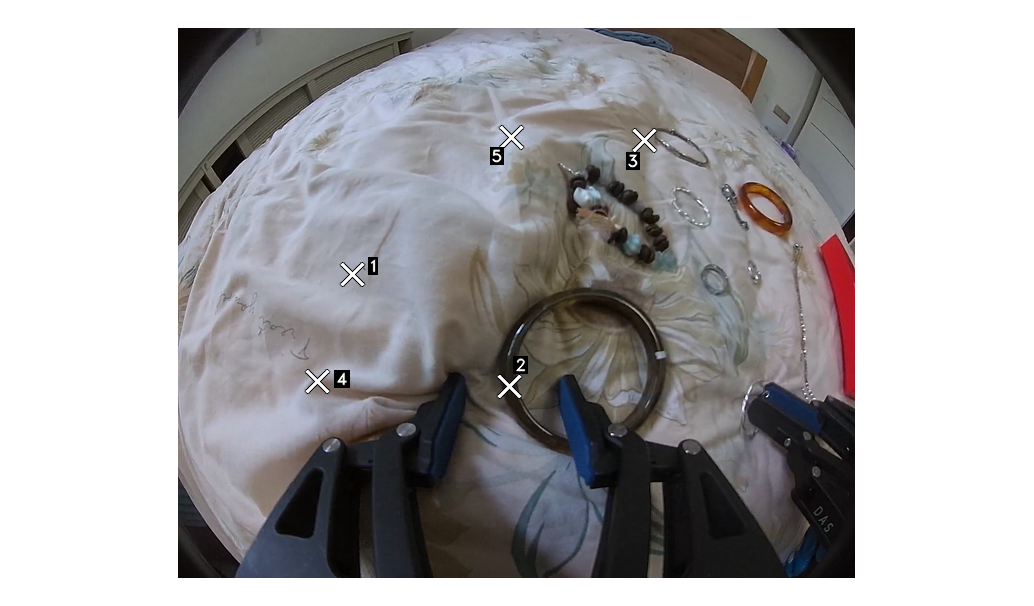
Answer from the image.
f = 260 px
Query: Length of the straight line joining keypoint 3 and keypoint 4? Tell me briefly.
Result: That's roughly 304 mm.
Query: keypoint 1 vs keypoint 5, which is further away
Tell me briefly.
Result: Keypoint 5 is the more distant one.
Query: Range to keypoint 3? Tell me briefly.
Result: Approximately 184 mm.
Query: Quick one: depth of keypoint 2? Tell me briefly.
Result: Depth: 97 mm.
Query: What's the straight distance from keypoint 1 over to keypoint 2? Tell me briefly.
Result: Close to 90 mm.
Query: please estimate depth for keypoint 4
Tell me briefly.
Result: I'd estimate 88 mm.
